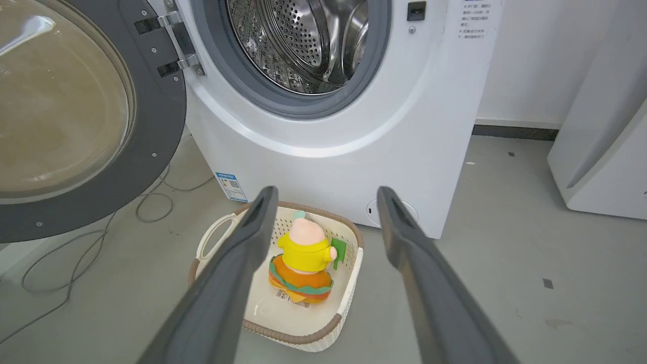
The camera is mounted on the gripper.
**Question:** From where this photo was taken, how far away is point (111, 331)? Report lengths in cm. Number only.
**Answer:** 54.7

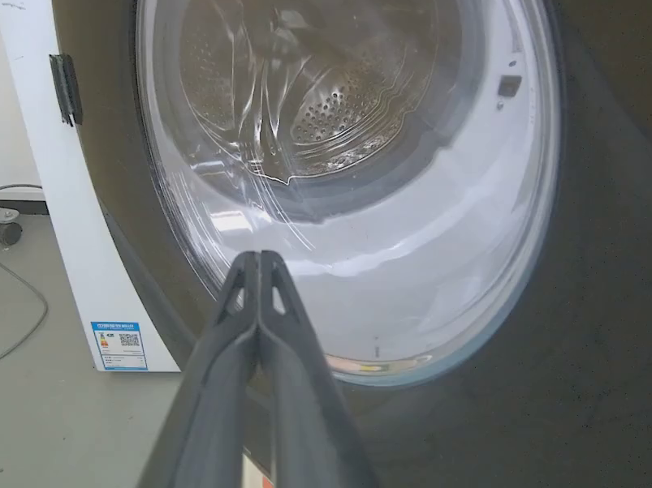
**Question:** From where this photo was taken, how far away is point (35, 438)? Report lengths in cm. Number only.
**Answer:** 51.1

